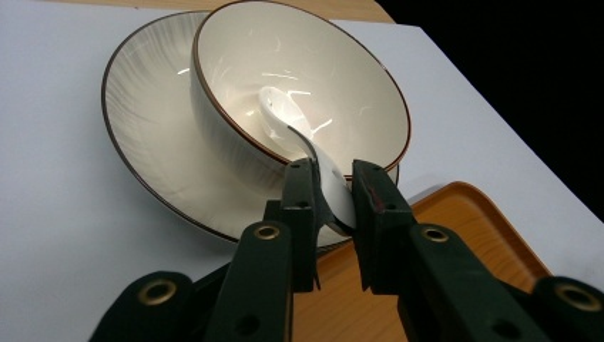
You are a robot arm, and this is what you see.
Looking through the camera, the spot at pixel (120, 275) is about fourteen centimetres away.
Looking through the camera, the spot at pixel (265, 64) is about nineteen centimetres away.
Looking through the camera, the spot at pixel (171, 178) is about sixteen centimetres away.
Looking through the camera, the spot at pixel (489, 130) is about thirty-seven centimetres away.
